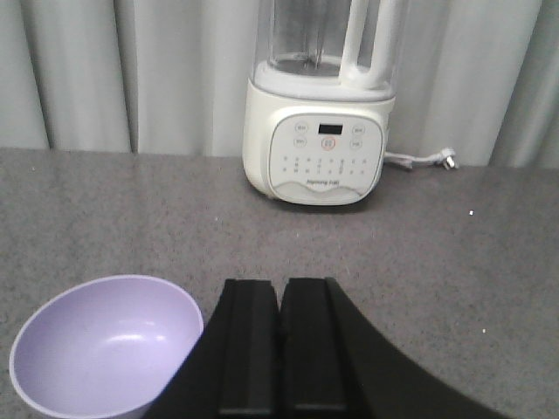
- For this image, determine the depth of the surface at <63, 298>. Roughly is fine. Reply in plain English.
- 36cm.
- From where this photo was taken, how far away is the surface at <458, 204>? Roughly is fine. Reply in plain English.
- 67cm from the camera.
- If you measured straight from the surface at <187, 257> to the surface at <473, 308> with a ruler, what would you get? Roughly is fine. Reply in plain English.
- About 32cm.
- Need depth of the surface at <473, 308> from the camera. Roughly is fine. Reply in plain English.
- Close to 47cm.
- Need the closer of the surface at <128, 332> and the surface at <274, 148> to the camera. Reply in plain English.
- The surface at <128, 332> is the nearer one.
